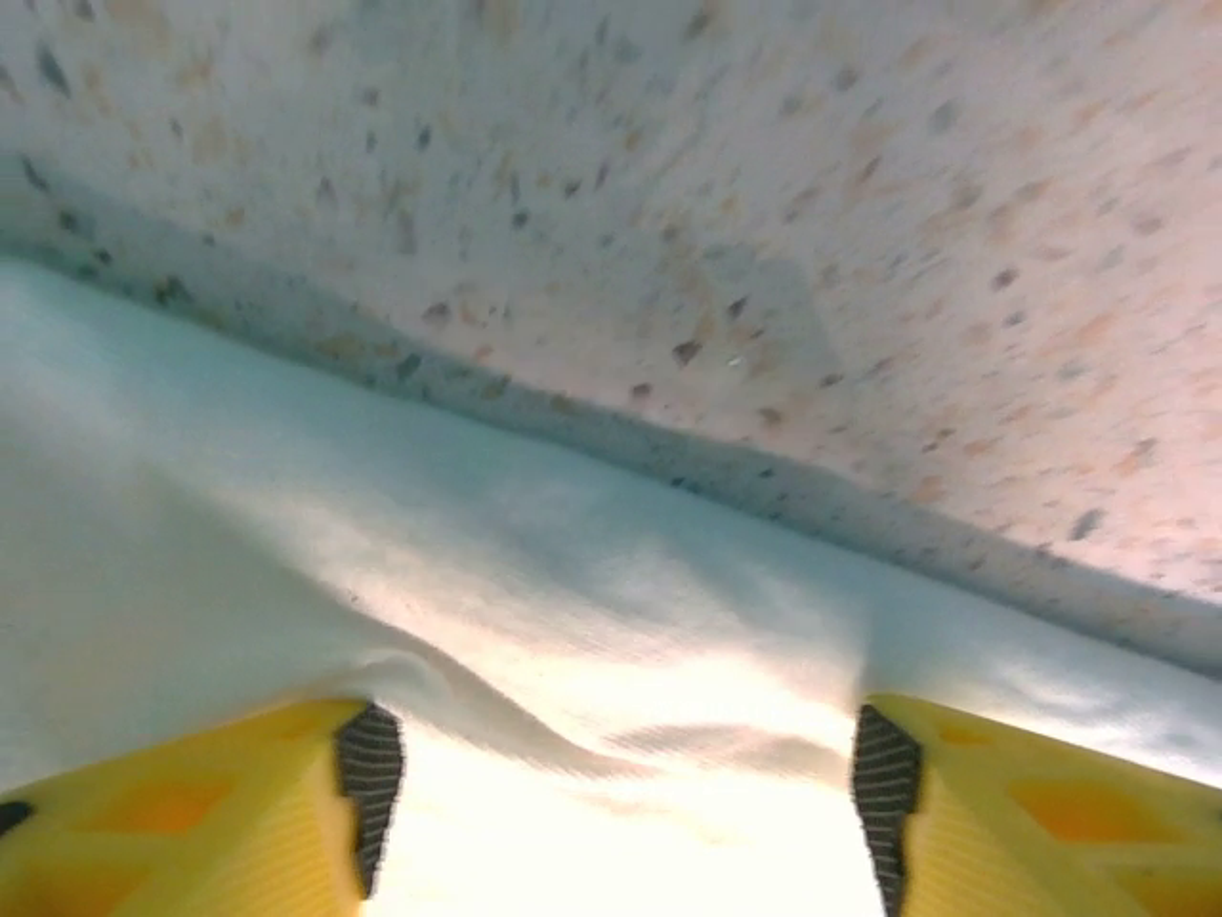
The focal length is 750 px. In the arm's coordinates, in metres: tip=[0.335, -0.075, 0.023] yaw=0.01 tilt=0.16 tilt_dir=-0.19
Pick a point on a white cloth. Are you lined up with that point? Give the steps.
White cloth: at (625, 669)
Where the gripper would land: (613, 688)
Error right in the picture ~ 0.002 m
Error up in the picture ~ 0.003 m
Picture right, in the arm's axes = (cos(yaw), sin(yaw)) = (cos(0.01), sin(0.01)) = (1.000, 0.010)
Picture up, in the arm's axes = (-sin(yaw), cos(yaw)) = (-0.010, 1.000)
Move = error right * picture right + error up * picture up = 0.002 * (1.000, 0.010) + 0.003 * (-0.010, 1.000) = (0.002, 0.003) m
Target = tip + move = (0.335, -0.075) + (0.002, 0.003) = (0.337, -0.072) m
Distance to move = sqrt(0.002**2 + 0.003**2) = 0.004 m
Lined up (within 0.02 m)? 0.004 < 0.02, so yes
